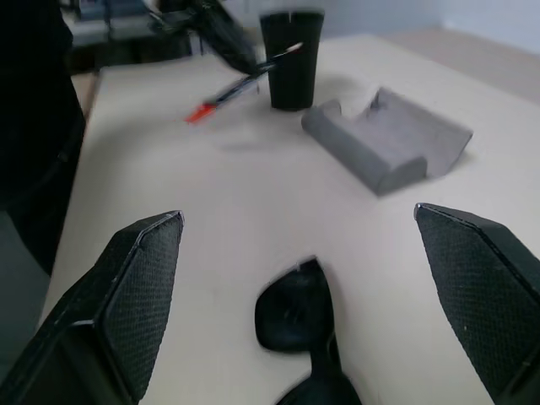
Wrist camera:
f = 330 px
If I'm looking through this camera, how far away is the spot at pixel x=458, y=307?
Options: 79 mm | 143 mm
79 mm

How far from the camera would you say the black cup @ x=291, y=56 is?
Options: 1002 mm | 636 mm | 404 mm
404 mm

quick q: the spot at pixel x=174, y=224 under 200 mm from the cam?
Options: Yes | No
Yes

From the camera, how far is the spot at pixel x=92, y=290?
Options: 31 mm | 60 mm | 16 mm | 8 mm
60 mm

